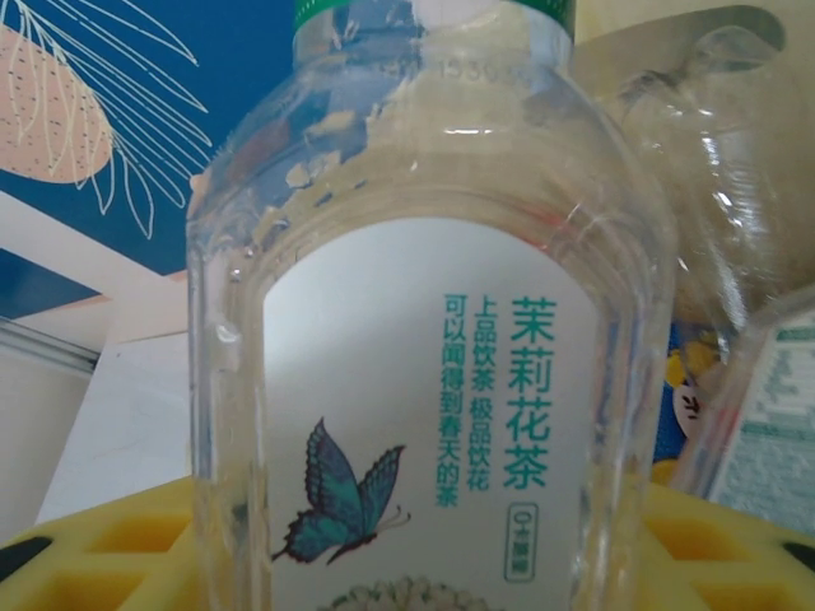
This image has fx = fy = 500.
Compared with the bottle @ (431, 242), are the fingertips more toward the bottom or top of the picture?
bottom

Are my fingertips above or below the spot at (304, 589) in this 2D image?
above

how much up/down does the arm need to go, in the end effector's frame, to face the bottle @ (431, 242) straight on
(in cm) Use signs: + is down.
-5.6

